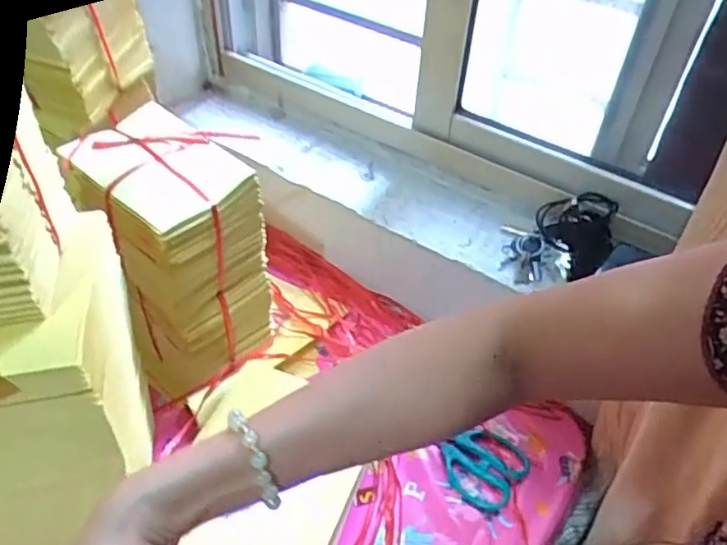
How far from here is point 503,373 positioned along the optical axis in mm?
347

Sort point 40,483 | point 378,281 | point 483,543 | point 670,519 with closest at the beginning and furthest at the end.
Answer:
point 40,483 < point 670,519 < point 483,543 < point 378,281

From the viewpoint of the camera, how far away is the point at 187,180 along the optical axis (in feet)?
2.00

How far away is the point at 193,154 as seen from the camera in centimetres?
62.4

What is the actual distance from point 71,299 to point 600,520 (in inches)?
21.01

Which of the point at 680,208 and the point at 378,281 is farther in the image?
the point at 378,281

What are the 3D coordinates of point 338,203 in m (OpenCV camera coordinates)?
(-0.032, -0.089, 0.807)

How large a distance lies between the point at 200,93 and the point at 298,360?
0.49 meters

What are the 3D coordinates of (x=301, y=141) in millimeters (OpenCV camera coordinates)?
(-89, -187, 897)

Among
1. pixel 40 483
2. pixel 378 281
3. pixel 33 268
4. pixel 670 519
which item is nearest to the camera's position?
pixel 33 268

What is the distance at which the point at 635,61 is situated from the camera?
56.6 cm

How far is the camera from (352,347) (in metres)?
0.76

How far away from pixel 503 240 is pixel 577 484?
0.28 m

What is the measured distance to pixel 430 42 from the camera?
2.600ft

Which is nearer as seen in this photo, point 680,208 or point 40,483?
point 40,483

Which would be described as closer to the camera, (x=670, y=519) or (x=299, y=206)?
(x=670, y=519)

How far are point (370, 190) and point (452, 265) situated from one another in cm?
15.6

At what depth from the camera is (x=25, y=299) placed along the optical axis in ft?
1.35

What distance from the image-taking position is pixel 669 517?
1.744 ft

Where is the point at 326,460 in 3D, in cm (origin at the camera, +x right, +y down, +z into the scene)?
(-2.0, 10.3, 34.2)

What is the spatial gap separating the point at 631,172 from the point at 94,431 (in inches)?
22.62

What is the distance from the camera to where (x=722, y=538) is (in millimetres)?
273

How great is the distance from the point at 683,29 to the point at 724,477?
37.4 centimetres
